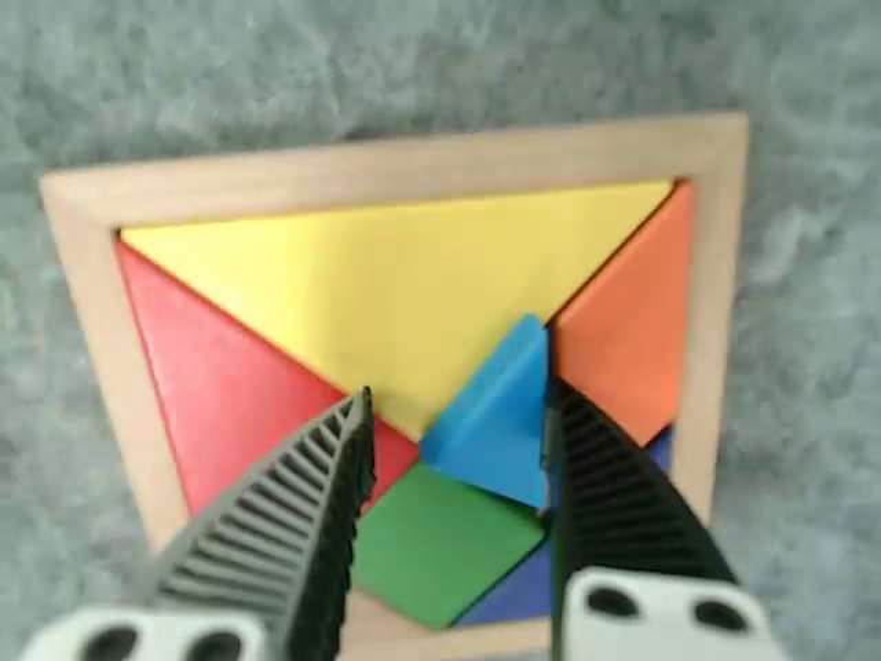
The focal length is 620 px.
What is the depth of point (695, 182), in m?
0.104
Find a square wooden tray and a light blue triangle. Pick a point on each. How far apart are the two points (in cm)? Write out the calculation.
Square wooden tray: pixel (401, 157), depth ≈ 10.1 cm
Light blue triangle: pixel (489, 420), depth ≈ 11.3 cm
Difference across the image ≈ 4.7 cm
Depth difference = 11.3 - 10.1 = 1.2 cm
Total distance = sqrt(difference across the image^2 + depth difference^2) = sqrt(4.7^2 + 1.2^2) = 4.9 cm
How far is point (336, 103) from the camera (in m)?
0.103
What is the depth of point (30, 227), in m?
0.112
